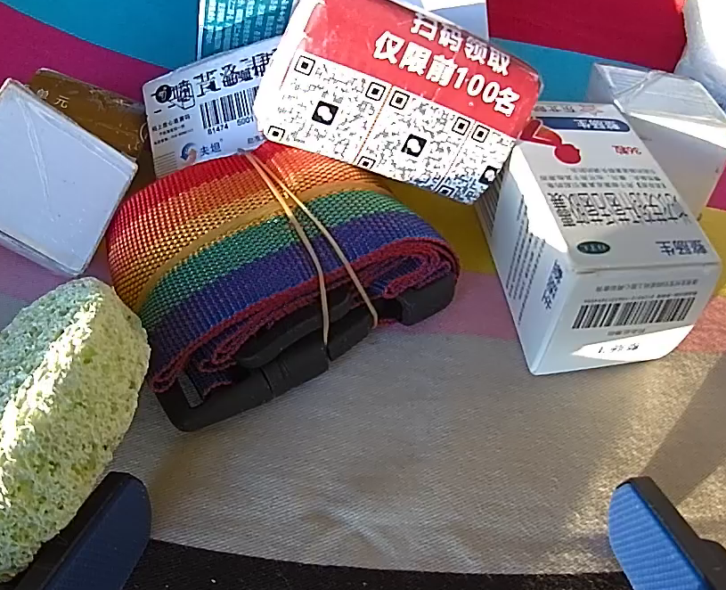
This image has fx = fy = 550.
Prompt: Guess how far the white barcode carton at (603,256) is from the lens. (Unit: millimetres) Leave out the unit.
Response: 103

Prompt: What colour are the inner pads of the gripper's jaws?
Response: Blue.

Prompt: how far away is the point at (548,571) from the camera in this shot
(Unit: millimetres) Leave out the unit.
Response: 99

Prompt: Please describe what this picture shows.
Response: The picture shows a rolled rainbow-striped strap with a black buckle, surrounded by several small boxes and a rough pale green object on a multicoloured cloth, with two gripper jaws at the lower edges.

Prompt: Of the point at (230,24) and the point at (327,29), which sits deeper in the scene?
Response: point at (230,24)

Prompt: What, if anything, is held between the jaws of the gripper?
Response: The gripper is holding nothing between its jaws.

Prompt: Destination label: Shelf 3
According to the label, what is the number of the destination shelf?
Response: The destination is shelf number 3.

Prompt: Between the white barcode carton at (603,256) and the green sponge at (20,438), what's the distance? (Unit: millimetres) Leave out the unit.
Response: 112

